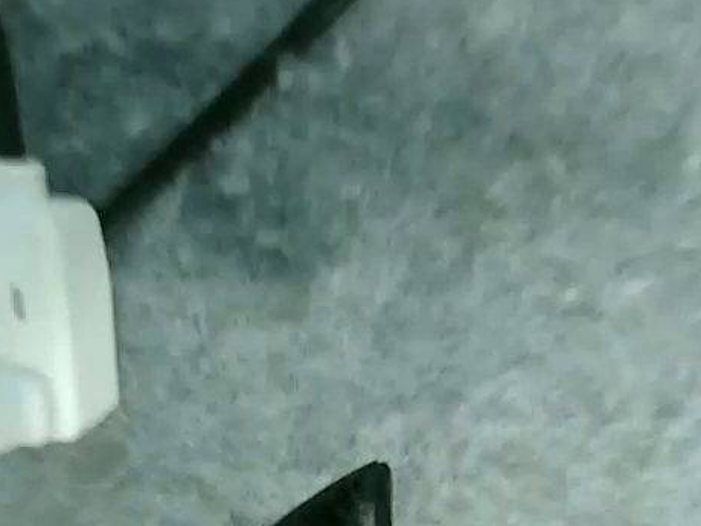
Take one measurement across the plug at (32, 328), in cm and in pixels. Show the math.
Physical size: about 5.6 cm
Edge pixels: (32, 160), (32, 445)
Size in the image = 445 - 160 = 285 px
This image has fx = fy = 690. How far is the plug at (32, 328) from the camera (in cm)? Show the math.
Depth = focal length * physical size / size in the image = 690 * 5.6 / 285 = 13.6 cm
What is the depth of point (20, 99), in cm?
13.9
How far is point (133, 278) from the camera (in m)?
0.15
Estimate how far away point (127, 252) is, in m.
0.15
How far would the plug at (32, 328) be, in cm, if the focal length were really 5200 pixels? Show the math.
Depth = focal length * physical size / size in the image = 5200 * 5.6 / 285 = 102.2 cm
